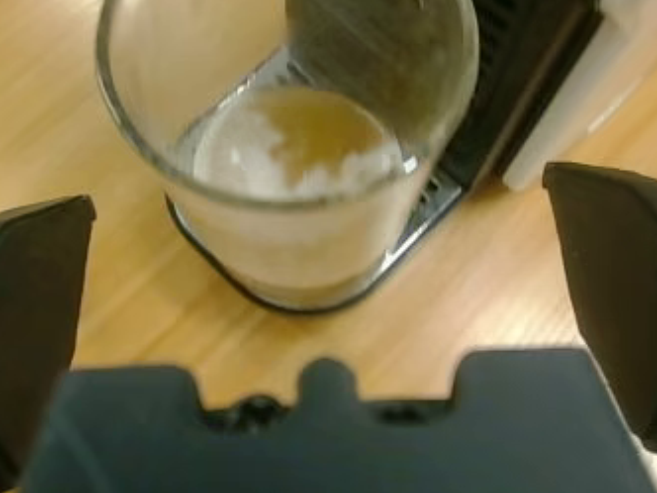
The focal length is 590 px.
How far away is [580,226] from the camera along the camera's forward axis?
10.8cm

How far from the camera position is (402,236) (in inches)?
7.25

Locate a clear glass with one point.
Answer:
(289, 105)

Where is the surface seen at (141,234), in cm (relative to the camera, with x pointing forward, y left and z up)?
(21.0, 6.7, 0.4)

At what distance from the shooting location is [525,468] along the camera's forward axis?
49 mm

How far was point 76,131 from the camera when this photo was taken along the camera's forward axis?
0.222 m

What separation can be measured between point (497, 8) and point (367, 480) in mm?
111

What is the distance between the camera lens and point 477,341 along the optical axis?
20.0 centimetres

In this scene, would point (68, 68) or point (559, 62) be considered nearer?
point (559, 62)

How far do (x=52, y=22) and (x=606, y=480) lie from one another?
0.850 feet

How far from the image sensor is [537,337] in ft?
0.660

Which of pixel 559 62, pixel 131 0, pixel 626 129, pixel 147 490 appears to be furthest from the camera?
pixel 626 129

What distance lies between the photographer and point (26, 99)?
22.6cm

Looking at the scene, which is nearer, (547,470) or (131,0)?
(547,470)

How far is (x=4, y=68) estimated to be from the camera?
23.1 cm

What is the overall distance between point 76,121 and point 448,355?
16.3cm

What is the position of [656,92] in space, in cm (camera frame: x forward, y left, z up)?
(23.5, -13.0, 6.1)

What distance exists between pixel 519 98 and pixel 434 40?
0.032m
